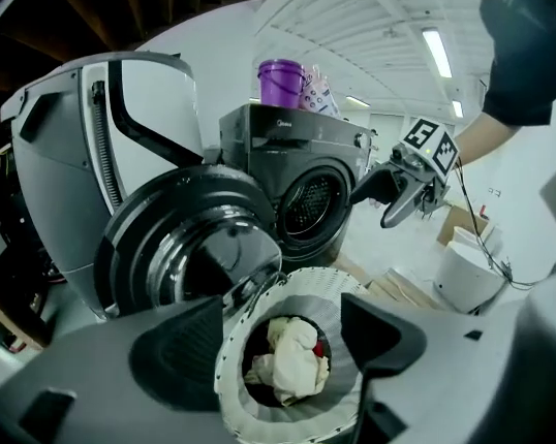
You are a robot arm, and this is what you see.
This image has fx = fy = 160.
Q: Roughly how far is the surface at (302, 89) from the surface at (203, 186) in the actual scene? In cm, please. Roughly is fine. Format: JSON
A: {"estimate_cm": 54}
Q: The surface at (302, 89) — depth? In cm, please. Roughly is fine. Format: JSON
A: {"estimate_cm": 48}
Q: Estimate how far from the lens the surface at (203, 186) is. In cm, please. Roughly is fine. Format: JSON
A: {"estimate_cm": 26}
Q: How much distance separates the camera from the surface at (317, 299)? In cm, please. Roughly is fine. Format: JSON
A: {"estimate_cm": 51}
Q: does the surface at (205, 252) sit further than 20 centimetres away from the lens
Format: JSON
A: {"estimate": true}
